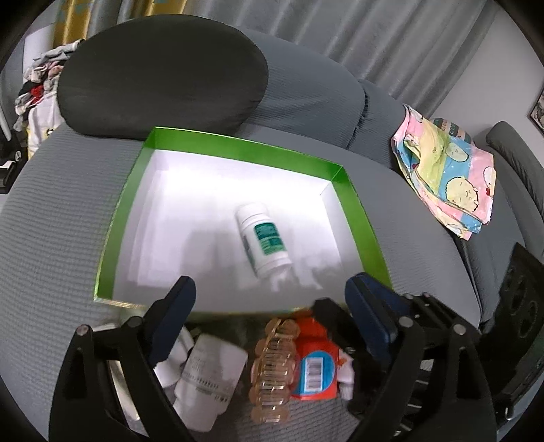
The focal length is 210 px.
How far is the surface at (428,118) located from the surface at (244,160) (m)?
1.51m
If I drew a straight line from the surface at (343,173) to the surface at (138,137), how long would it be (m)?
0.32m
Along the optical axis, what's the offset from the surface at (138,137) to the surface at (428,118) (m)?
0.77m
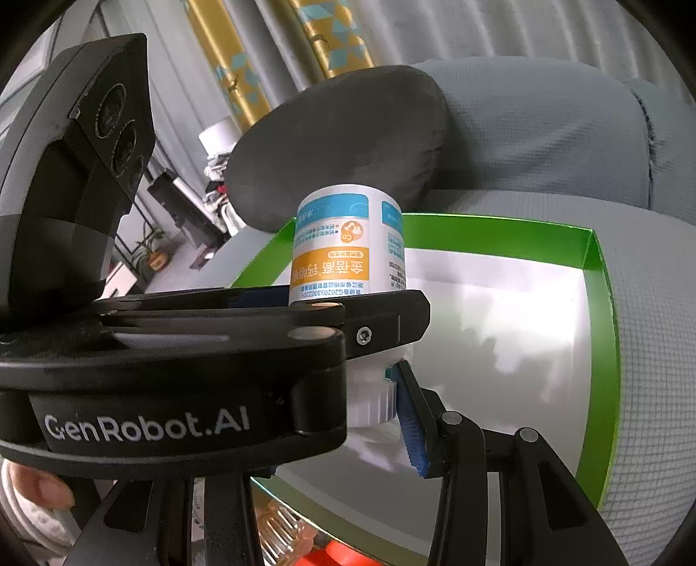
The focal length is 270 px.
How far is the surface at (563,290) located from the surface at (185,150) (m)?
1.72m
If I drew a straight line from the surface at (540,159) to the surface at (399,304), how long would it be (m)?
0.39m
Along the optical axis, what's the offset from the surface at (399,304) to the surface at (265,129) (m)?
0.30m
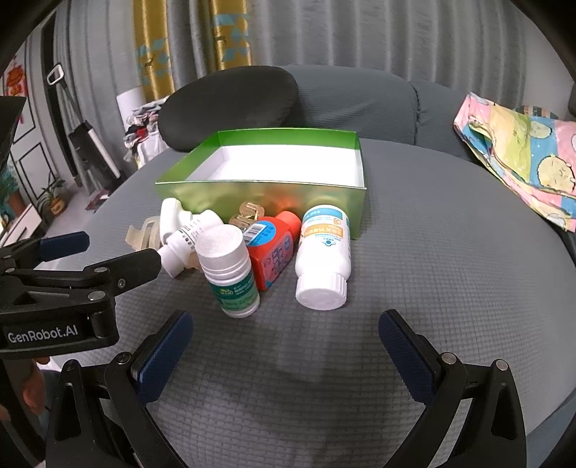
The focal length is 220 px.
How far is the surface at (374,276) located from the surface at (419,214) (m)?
0.15m
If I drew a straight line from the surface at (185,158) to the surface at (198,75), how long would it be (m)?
0.87m
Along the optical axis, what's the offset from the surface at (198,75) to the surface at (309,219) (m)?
-0.56m
